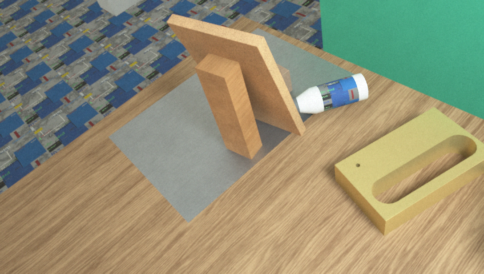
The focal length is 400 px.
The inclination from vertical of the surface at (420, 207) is 0°.
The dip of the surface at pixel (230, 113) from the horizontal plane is 90°.
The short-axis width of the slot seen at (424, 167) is 3.9 centimeters.
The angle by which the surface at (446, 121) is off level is 0°.
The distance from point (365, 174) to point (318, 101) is 16.0 centimeters.
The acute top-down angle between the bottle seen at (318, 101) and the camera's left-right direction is 11°.
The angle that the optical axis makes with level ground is 48°.
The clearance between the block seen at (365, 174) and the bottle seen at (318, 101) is 9.3 centimeters.
